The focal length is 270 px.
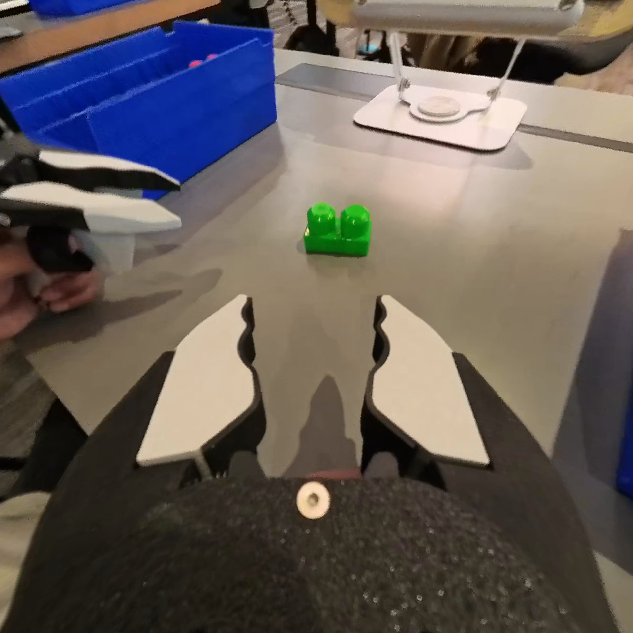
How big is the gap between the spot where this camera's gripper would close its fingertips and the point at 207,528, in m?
0.110

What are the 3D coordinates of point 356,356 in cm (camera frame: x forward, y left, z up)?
(20.8, -3.1, -3.1)

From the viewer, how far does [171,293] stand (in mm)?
255

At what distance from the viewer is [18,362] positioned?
3.518ft

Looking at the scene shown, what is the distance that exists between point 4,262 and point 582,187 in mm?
528

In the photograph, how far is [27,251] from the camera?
17.8 cm

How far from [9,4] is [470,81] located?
3.378 ft

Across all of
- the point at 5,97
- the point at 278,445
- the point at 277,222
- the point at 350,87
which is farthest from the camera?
the point at 350,87

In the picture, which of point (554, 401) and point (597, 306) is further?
point (597, 306)

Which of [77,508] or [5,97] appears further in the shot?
[5,97]

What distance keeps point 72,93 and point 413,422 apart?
0.579 m

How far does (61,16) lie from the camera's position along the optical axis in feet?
1.805

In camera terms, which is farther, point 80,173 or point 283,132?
point 283,132

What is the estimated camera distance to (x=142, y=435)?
0.209 feet

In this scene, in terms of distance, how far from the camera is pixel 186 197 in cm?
34.2

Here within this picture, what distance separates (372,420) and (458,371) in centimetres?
3.3

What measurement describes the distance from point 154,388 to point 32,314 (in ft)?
0.811

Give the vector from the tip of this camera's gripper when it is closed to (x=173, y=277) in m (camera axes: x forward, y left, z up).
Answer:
(0.124, 0.144, 0.029)

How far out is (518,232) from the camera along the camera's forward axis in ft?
0.875

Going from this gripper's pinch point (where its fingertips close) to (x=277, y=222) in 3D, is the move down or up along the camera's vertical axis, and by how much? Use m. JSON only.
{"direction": "up", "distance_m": 0.098}

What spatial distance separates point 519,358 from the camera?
19.8 centimetres

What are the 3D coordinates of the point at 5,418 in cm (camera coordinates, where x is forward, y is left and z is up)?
(94.8, 111.1, -36.4)

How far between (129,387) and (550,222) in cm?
41.8

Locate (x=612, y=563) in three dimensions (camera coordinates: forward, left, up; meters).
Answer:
(0.136, -0.151, -0.126)

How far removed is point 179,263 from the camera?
0.909 feet

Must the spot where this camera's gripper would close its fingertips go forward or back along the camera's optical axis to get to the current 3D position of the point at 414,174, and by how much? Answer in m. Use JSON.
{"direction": "forward", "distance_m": 0.190}

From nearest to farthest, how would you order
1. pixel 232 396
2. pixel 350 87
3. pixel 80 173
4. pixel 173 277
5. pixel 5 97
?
pixel 232 396 → pixel 80 173 → pixel 173 277 → pixel 5 97 → pixel 350 87
